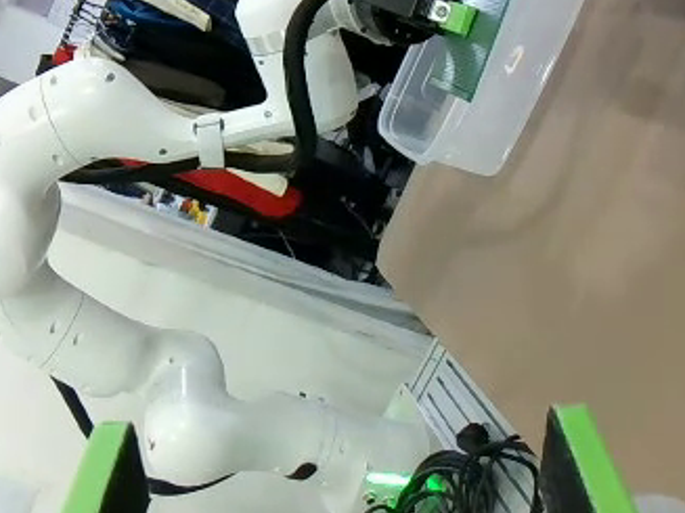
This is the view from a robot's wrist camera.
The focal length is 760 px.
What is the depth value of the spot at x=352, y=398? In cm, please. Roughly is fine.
It's roughly 220 cm from the lens.
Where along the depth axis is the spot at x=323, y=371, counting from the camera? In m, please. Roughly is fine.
Maybe 2.14 m.
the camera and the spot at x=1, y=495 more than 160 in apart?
no
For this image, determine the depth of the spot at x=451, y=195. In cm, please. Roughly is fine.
96 cm from the camera.
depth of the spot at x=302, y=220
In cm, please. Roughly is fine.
It's 239 cm away.
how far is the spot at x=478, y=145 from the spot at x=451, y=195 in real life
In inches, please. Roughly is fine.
6 in or so.
